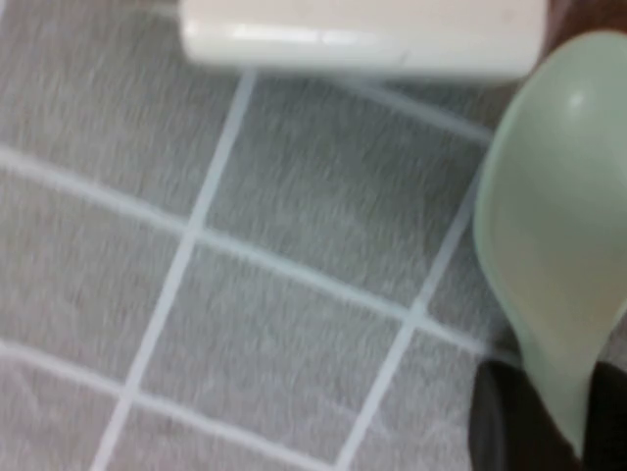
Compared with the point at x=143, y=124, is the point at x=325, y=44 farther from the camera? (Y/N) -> N.
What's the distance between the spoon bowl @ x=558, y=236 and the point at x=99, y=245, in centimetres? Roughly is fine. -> Roughly 10cm in a straight line.
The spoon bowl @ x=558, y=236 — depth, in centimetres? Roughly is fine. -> The spoon bowl @ x=558, y=236 sits about 13cm away.
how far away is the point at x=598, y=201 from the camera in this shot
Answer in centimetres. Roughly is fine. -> Looks like 13cm.
